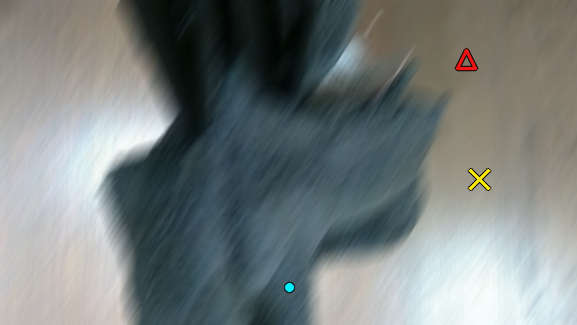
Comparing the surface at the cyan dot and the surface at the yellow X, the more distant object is the surface at the yellow X.
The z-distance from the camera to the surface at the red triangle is 60cm.
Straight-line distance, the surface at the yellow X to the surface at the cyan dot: 54cm.
